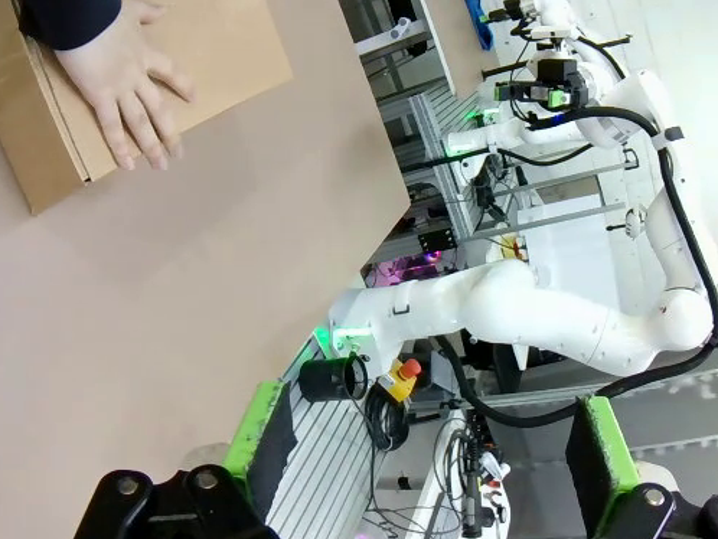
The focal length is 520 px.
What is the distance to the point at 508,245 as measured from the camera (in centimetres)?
207.7

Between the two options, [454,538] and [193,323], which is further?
[454,538]

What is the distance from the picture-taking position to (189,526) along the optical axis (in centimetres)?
9.4

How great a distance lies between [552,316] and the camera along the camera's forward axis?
0.765 m

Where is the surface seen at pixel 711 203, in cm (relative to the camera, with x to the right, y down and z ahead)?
(224.4, -42.5, 279.4)

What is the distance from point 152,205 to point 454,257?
1.862m

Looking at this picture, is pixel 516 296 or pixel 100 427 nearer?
pixel 100 427

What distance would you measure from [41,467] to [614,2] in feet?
10.729

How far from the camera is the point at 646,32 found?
2.522 metres

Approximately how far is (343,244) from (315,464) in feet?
1.321

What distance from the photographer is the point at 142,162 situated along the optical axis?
1.749 feet

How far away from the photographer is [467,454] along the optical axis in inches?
49.27

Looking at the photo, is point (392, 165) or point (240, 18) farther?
point (392, 165)

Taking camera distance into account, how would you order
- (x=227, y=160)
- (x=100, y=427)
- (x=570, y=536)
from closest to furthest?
(x=100, y=427), (x=227, y=160), (x=570, y=536)

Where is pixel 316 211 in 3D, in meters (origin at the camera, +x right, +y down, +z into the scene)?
(-0.068, -0.092, 0.821)

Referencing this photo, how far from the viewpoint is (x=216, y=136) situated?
2.116 feet

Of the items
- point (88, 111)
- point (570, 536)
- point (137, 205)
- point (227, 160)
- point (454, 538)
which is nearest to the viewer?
point (88, 111)

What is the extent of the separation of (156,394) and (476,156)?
1.660 m

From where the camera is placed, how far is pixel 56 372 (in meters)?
0.407

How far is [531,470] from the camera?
2781mm

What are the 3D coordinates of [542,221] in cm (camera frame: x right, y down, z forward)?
(67.3, -17.8, 183.4)

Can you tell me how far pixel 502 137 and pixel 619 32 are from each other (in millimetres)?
1542

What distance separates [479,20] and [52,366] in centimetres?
237.0
